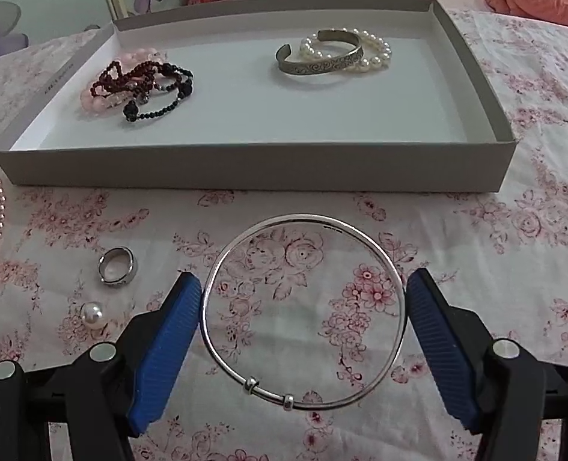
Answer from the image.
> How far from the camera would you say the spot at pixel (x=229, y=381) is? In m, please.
0.136 m.
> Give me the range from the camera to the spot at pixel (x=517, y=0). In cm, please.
75.5 cm.
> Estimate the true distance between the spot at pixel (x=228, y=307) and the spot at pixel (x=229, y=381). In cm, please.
3.3 cm.
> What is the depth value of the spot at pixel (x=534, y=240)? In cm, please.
15.0 cm.
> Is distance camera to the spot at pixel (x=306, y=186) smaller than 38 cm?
Yes.
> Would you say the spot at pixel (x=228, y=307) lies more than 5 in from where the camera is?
Yes.
